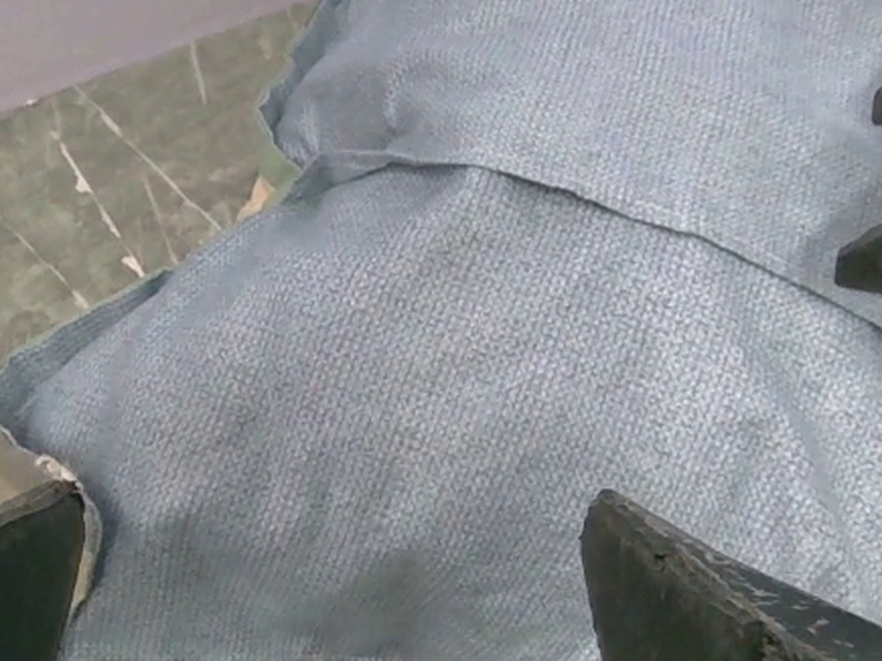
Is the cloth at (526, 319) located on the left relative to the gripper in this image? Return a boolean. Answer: false
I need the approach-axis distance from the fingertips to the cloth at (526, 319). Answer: roughly 10.9 cm
